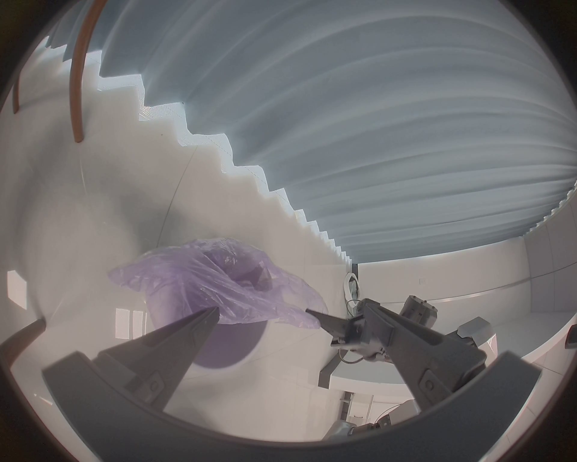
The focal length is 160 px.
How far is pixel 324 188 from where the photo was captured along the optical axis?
0.714 m

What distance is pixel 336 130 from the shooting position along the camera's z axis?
0.461m

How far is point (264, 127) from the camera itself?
0.446 meters

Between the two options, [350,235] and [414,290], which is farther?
[414,290]

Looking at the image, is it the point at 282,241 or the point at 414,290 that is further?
the point at 414,290

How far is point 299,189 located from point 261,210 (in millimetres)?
222

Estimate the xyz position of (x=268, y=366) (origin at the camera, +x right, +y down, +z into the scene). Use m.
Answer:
(-0.088, 0.593, 0.545)

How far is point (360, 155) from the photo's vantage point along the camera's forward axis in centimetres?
48.9

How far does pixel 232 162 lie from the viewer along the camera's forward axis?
0.584 meters

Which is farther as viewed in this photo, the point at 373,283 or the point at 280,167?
the point at 373,283

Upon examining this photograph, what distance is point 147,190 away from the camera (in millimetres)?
317

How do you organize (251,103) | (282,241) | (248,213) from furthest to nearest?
(282,241) > (248,213) > (251,103)

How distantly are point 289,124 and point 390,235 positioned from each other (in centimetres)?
111.8

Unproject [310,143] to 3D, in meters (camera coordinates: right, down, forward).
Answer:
(0.083, -0.326, 0.531)

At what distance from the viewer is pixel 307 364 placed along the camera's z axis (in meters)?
0.822

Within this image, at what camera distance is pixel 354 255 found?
5.653 ft

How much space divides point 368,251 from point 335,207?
3.242 ft

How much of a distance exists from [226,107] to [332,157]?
1.294 ft

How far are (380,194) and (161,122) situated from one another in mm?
937

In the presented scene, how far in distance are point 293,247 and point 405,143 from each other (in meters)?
0.715

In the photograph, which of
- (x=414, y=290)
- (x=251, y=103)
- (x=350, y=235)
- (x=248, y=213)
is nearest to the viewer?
(x=251, y=103)

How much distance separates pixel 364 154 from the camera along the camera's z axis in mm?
480

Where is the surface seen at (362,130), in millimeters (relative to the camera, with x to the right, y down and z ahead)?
(252, -344, 441)
